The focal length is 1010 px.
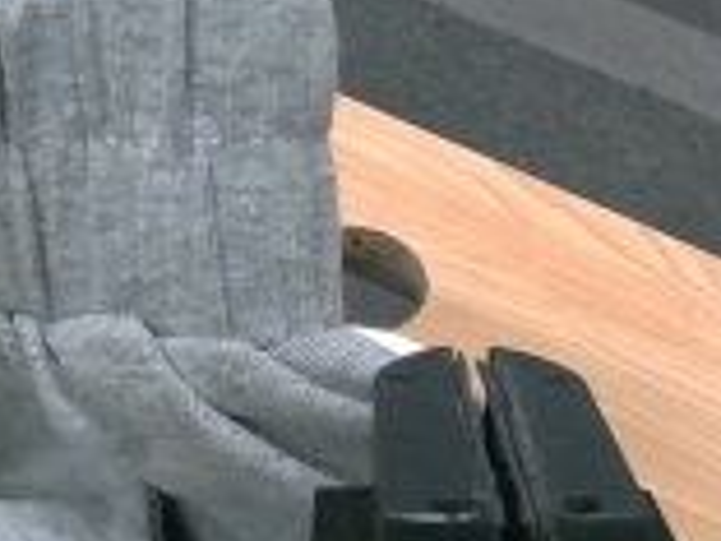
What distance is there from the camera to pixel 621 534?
0.243ft

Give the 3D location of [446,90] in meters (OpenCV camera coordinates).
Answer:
(0.117, -0.241, 1.389)

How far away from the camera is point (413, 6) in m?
1.513

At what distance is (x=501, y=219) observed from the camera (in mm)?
380

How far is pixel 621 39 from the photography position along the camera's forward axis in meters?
1.512

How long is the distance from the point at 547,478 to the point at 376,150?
12.76 inches

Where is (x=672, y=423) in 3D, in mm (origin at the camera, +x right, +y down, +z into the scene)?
(103, 50, 325)

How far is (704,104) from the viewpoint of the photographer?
4.704 feet

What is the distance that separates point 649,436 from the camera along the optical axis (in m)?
0.320

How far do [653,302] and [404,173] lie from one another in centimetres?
10.6

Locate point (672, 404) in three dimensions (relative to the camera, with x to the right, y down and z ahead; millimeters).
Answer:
(104, 45, 330)

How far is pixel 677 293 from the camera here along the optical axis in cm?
36.5

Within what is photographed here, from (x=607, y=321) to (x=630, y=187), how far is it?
98.8 cm

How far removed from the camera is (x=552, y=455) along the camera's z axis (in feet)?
0.277

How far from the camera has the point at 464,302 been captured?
0.350 m

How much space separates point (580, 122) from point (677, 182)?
6.15 inches
